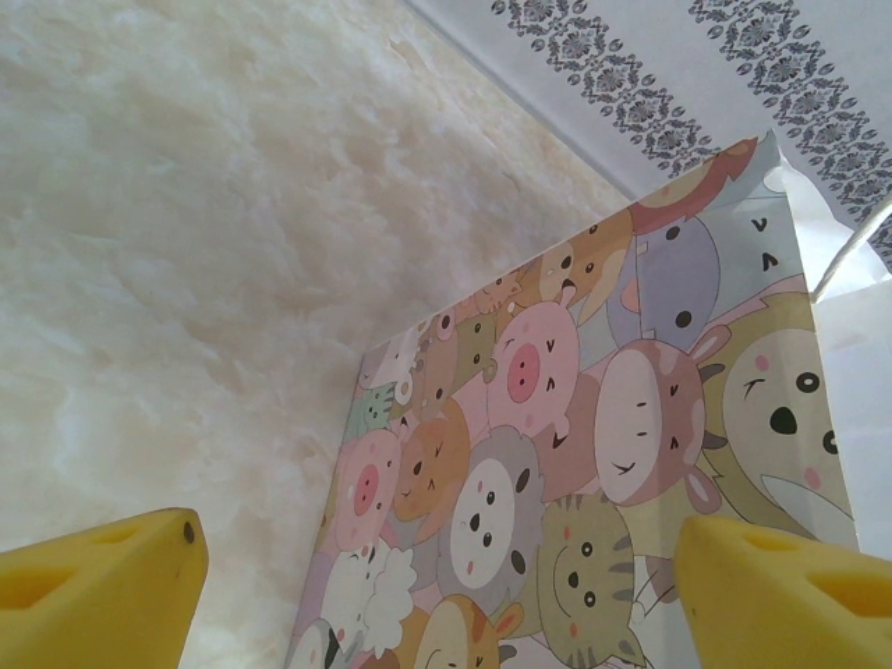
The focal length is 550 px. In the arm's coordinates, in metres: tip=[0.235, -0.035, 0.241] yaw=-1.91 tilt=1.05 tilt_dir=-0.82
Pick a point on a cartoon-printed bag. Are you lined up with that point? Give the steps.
Cartoon-printed bag: at (586, 460)
Where the gripper would land if it went straight down: (131, 563)
Offset right in the image ~ 0.094 m
Offset up in the image ~ 0.032 m
Image right, in the arm's axes = (cos(yaw), sin(yaw)) = (cos(-1.91), sin(-1.91)) = (-0.333, -0.943)
Image up, in the arm's axes = (-sin(yaw), cos(yaw)) = (0.943, -0.333)
Move = offset right * image right + offset up * image up = 0.094 * (-0.333, -0.943) + 0.032 * (0.943, -0.333) = (-0.001, -0.099) m
New position = tip + move = (0.235, -0.035) + (-0.001, -0.099) = (0.234, -0.134) m
Distance to move = sqrt((-0.001)**2 + (-0.099)**2) = 0.099 m
Lined up (within 0.02 m)? 0.099 >= 0.02, so no
